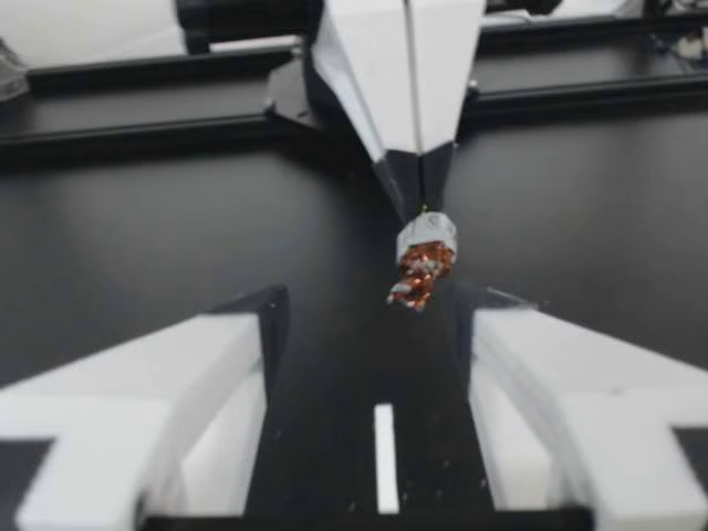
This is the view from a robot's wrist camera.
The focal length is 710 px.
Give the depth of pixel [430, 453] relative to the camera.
The range from the camera to pixel [430, 453] is 14.5 inches.
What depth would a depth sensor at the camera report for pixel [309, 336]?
Pixel [309, 336] appears at a camera distance of 17.5 inches.
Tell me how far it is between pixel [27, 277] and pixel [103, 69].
Between pixel [27, 277] and pixel [103, 69], the distance is 13.7 inches.
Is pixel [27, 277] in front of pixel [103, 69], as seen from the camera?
Yes
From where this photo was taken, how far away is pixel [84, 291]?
Pixel [84, 291] lies at roughly 19.7 inches from the camera.
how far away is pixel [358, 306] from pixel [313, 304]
Measured point to point, pixel [313, 304] and pixel [358, 306] are 1.2 inches apart.
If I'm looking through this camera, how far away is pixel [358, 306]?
Relative to the camera, pixel [358, 306] sits at a depth of 18.2 inches.
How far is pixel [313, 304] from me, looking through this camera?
From the look of it, pixel [313, 304] is 18.4 inches from the camera.
